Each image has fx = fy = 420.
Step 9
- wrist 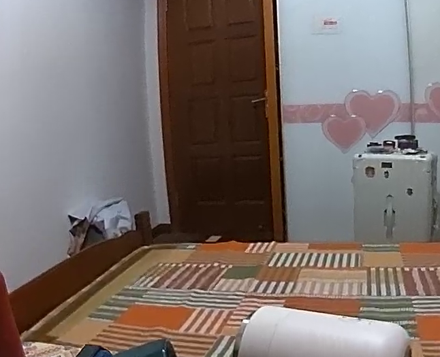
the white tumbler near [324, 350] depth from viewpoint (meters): 0.29
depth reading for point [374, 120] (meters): 2.06
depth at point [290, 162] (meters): 2.22
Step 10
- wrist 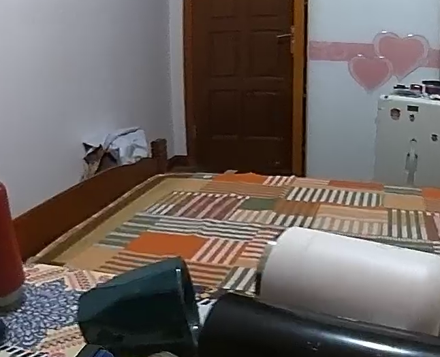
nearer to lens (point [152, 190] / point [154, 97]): point [152, 190]
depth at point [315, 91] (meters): 2.12
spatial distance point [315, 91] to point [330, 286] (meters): 1.97
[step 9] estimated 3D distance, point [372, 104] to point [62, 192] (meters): 1.64
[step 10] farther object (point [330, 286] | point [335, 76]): point [335, 76]
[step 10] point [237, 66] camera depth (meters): 2.81
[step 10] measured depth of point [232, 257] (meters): 0.87
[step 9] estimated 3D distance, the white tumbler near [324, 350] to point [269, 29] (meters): 2.05
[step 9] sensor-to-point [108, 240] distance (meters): 1.34
